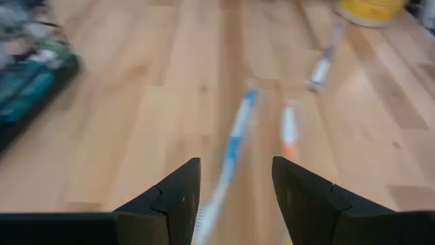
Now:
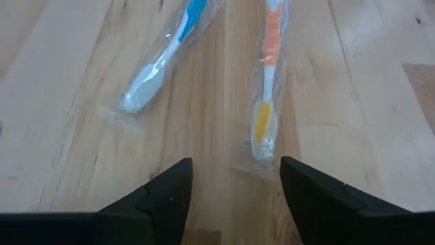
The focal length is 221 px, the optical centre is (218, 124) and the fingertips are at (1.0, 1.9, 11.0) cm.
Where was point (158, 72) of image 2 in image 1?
[213, 211]
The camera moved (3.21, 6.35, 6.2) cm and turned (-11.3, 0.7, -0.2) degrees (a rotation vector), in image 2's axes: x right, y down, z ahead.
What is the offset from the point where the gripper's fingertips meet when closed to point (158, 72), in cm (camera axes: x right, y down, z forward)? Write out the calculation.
Match in image 1: (213, 211)
Lens distortion: small
With the camera's turn undone = (213, 211) rotated by (11.3, -0.7, 0.2) degrees = (210, 164)
Disparity in y = 164 − 72 = 92 px
Pixels from centre = 164 − 124 = 40 px
Depth = (focal length × move down − pixels from centre × move ahead) / disparity = (221 × 6.35 − 40 × 6.2) / 92 = (1403.35 − 248) / 92 = 1155.35 / 92 = 12.6 cm
Right of the camera = (x − centre x) × depth / focal length = (158 − 218) × 12.6 / 221 = -3.4 cm
Down from the camera = (y − centre y) × depth / focal length = (72 − 124) × 12.6 / 221 = -3.0 cm
Offset = (right, down, depth) − fingertips = (-3.4, -3.0, 12.6) − (1.0, 1.9, 11.0) = (-4.4, -4.9, 1.6) cm
Between the fingers? no
